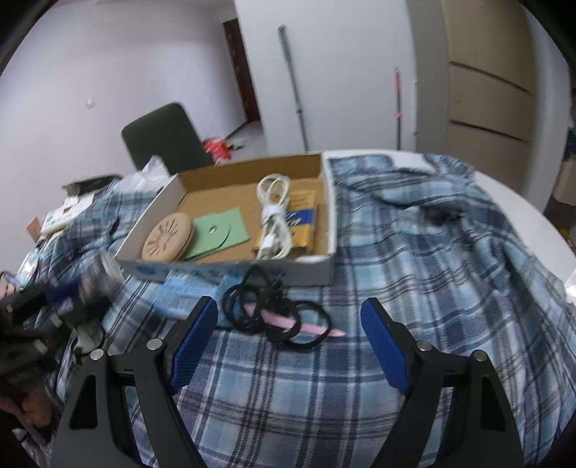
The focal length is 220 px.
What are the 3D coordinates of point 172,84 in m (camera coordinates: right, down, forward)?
(-1.308, -1.784, 1.815)

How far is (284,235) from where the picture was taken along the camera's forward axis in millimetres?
193

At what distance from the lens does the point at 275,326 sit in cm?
16.0

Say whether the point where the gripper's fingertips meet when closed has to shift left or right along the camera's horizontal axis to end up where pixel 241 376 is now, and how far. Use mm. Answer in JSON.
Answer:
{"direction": "left", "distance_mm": 35}

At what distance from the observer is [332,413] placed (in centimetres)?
11.0

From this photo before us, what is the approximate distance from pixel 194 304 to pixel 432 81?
3.857 feet

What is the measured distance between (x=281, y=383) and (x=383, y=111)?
136.8cm

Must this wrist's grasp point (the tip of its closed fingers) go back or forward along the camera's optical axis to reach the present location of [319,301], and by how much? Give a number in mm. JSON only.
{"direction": "forward", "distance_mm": 47}

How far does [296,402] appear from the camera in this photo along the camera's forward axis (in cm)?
12.0

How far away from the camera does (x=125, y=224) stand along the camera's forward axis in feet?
0.949

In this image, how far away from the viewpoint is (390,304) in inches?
6.22

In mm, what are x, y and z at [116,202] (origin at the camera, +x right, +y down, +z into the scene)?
(-304, -67, 303)

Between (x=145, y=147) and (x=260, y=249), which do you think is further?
(x=145, y=147)

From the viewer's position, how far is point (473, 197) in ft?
0.537

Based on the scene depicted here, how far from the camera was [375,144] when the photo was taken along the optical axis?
1.201 meters

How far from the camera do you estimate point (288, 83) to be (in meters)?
1.038

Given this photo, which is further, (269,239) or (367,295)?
(269,239)

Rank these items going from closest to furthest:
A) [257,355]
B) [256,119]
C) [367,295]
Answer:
[257,355] < [367,295] < [256,119]

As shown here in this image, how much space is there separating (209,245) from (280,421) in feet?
0.629

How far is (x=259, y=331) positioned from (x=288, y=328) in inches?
0.88

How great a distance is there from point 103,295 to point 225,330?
0.104m

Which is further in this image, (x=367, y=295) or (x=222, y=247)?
(x=222, y=247)

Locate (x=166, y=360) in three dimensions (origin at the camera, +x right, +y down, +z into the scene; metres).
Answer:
(-0.043, 0.043, 0.061)

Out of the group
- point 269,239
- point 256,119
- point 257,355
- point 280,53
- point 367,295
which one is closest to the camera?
point 257,355

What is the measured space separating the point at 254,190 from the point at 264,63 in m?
1.151

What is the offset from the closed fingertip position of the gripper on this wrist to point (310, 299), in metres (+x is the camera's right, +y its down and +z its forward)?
(0.018, 0.013, 0.051)

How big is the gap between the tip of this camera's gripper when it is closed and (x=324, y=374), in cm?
6.2
